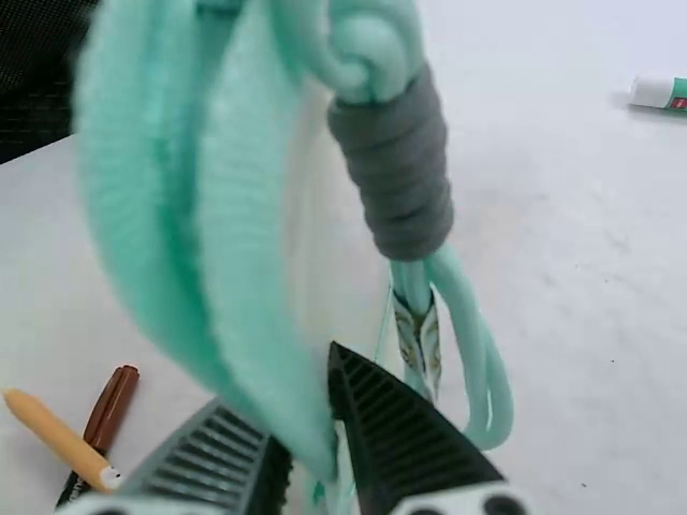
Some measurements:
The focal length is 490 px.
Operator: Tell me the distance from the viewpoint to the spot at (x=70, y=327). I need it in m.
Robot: 0.24 meters
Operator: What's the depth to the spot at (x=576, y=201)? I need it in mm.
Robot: 250 millimeters
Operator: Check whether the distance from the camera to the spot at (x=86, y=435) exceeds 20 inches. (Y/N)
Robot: N
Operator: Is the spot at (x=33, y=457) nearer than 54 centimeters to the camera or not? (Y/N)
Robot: Y
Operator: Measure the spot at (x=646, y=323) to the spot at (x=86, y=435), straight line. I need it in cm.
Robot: 25 centimeters
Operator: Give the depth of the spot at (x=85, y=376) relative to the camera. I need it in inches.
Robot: 9 inches
